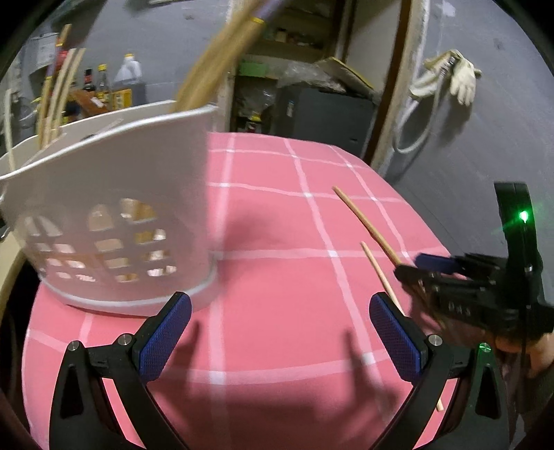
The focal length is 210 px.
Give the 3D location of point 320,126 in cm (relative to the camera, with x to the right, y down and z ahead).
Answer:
(23.7, -59.9, 107.1)

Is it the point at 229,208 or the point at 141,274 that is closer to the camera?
the point at 141,274

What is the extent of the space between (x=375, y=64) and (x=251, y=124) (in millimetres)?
1131

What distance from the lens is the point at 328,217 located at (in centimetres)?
24.7

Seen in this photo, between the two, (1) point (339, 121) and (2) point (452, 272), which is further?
(1) point (339, 121)

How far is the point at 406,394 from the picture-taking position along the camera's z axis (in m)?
0.102

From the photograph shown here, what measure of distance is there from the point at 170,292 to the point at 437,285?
203 mm

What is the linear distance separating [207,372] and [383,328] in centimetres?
10.6

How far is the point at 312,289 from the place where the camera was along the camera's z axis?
0.558 feet

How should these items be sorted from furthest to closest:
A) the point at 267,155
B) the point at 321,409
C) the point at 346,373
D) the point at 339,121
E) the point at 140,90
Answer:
the point at 339,121 > the point at 140,90 > the point at 267,155 > the point at 346,373 > the point at 321,409

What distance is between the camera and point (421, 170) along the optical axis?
75.3 centimetres

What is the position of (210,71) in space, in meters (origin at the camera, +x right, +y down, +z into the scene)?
(-0.030, -0.071, 0.070)

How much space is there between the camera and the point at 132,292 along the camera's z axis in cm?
10.8

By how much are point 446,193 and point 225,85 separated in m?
0.911

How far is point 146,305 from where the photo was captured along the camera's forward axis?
0.381 feet

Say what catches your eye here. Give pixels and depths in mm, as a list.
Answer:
- white basket [114, 208]: 69 mm

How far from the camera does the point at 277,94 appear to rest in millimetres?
1243

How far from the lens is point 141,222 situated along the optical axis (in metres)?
0.081
